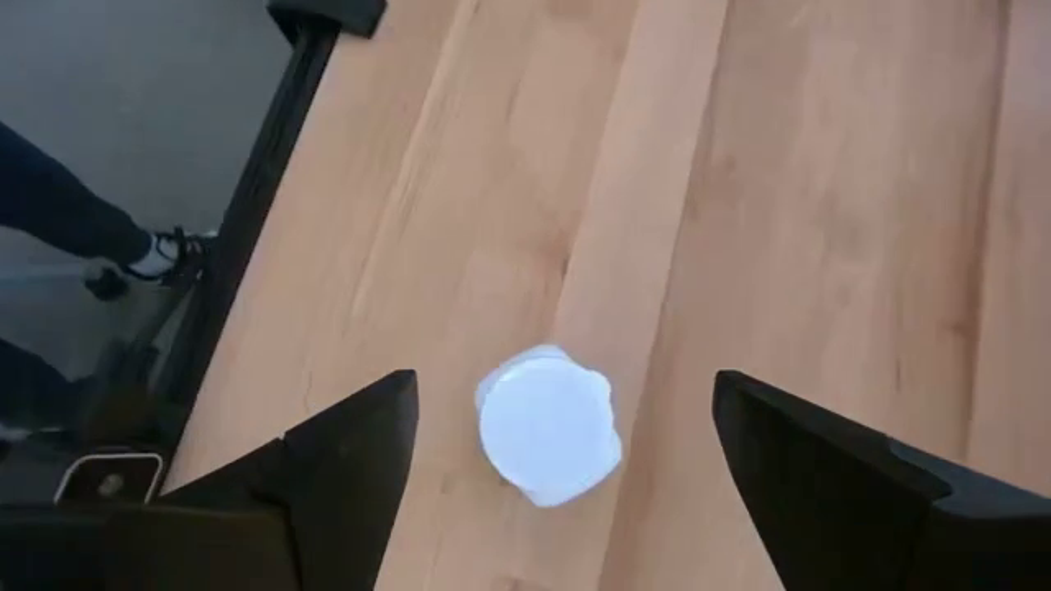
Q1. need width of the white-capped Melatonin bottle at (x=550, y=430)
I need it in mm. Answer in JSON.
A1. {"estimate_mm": 41}

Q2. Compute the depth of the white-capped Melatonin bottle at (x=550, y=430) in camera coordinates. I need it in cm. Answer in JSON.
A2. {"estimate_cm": 15.3}

